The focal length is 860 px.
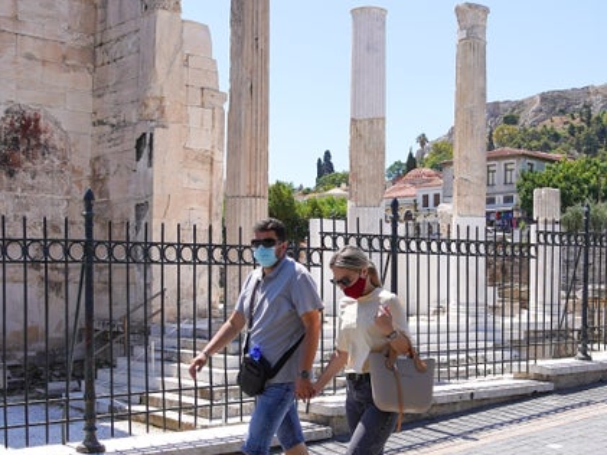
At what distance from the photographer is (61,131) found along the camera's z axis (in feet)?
45.2

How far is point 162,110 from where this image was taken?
13299 mm

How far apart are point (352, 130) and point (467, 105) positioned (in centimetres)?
263

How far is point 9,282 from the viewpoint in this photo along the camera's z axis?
1320 cm

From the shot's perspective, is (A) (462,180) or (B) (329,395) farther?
(A) (462,180)

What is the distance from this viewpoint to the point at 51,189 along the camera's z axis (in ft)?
44.9

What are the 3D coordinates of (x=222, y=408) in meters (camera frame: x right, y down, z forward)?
(-0.83, 1.87, 8.97)

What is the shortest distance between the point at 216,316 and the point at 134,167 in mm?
2586

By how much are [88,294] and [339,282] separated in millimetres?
2525

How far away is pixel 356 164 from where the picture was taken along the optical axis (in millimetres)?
17170

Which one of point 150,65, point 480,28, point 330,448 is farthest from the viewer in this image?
point 480,28

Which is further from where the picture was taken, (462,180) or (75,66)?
(462,180)

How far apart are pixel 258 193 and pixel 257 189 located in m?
0.07

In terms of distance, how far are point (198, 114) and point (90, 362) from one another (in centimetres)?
827

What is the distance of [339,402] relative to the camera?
7.94 meters

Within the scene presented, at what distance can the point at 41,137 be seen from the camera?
13546mm

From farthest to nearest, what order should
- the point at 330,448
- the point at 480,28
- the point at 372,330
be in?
the point at 480,28, the point at 330,448, the point at 372,330

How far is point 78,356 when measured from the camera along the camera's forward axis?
13.1 metres

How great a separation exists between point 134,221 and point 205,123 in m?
2.16

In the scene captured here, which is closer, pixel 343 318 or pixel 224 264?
pixel 343 318

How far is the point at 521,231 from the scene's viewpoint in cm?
1114

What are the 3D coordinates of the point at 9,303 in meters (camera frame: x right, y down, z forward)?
(-4.34, 1.13, 13.12)

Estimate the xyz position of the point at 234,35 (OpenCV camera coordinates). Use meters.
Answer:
(-1.11, -3.13, 14.29)
